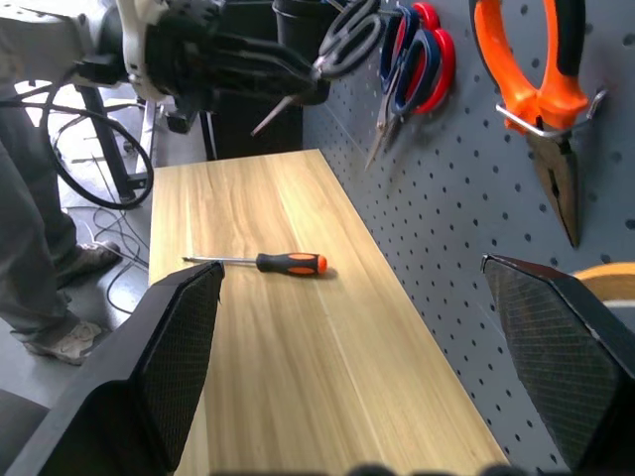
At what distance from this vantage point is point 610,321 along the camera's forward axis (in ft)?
0.221

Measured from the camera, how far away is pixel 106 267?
1.353 m

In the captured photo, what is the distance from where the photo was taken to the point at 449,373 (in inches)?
14.72

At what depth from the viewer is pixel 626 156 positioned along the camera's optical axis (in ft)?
0.620

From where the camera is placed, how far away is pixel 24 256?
0.894 meters

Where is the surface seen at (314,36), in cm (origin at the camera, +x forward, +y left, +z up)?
(41.2, -0.2, 21.4)

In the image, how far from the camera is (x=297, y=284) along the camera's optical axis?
0.460 metres

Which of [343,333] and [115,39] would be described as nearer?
[115,39]

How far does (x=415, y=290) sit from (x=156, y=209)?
0.381m

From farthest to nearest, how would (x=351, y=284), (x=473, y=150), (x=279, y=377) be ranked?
(x=351, y=284)
(x=279, y=377)
(x=473, y=150)

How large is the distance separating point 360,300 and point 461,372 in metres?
0.128

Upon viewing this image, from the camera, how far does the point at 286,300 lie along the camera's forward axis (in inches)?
17.38

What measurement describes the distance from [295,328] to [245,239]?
0.160 meters

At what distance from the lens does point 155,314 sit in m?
0.073

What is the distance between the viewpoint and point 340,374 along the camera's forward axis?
37.1 centimetres

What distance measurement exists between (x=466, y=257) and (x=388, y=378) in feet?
0.450

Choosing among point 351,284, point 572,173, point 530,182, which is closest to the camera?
point 572,173

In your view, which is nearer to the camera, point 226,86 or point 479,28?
point 479,28

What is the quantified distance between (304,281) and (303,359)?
106mm

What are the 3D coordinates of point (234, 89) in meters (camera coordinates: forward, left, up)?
(0.264, 0.053, 0.101)

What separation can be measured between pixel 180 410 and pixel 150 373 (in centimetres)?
1.5

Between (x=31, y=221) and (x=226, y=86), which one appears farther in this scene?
(x=31, y=221)

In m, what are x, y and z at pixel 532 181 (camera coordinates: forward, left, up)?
(0.245, -0.139, 0.036)
